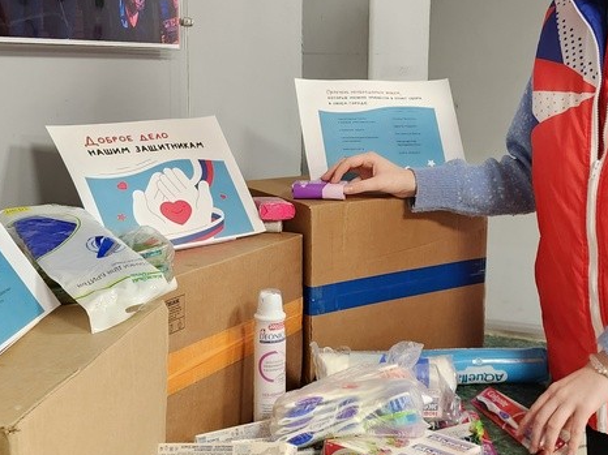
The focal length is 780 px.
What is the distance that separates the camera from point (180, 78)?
1505 mm

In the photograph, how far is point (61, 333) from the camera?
78 centimetres

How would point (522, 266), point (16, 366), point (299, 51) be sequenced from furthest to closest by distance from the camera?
point (522, 266) > point (299, 51) > point (16, 366)

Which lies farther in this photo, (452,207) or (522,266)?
(522,266)

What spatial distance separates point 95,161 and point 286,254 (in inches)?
11.9

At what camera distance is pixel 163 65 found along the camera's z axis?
4.78ft

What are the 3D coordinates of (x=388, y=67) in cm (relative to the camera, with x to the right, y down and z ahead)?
(22, -43, 203)

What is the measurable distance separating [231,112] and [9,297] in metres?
0.94

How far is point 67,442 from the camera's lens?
0.67 metres

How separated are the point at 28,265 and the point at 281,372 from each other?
1.24 ft

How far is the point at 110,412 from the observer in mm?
752

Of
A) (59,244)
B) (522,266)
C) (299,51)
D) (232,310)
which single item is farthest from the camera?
(522,266)

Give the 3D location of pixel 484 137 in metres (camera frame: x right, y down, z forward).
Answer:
(0.92, -0.46, 3.89)

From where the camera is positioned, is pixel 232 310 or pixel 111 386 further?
pixel 232 310

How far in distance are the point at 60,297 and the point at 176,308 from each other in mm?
150

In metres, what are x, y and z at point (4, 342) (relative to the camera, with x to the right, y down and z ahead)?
(-0.28, 0.10, 0.74)

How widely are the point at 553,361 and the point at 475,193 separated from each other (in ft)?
0.96

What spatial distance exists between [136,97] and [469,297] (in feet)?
2.29

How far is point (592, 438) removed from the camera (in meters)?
1.20

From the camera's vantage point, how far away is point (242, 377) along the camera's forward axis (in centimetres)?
110

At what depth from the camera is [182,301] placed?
973 millimetres

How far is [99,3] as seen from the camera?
1.25 m
